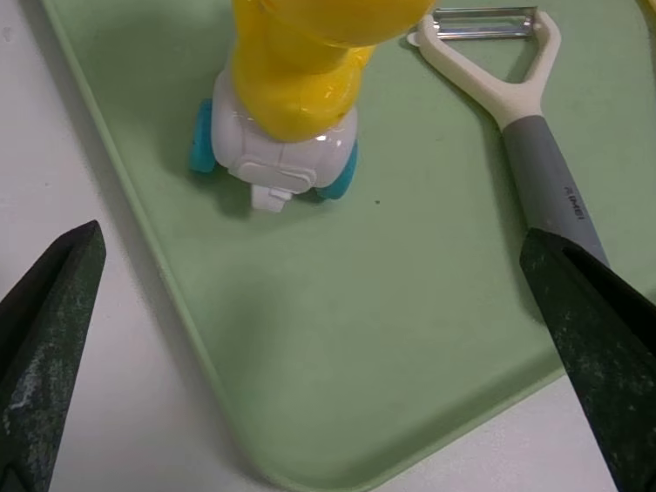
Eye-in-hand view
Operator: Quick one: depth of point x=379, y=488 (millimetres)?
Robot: Approx. 189 millimetres
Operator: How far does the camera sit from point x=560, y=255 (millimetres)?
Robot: Approx. 116 millimetres
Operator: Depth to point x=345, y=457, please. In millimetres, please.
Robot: Approx. 187 millimetres
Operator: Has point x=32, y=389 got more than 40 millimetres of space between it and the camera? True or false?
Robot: True
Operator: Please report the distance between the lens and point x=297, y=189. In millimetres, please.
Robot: Approx. 188 millimetres
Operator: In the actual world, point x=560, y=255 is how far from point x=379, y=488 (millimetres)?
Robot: Approx. 112 millimetres
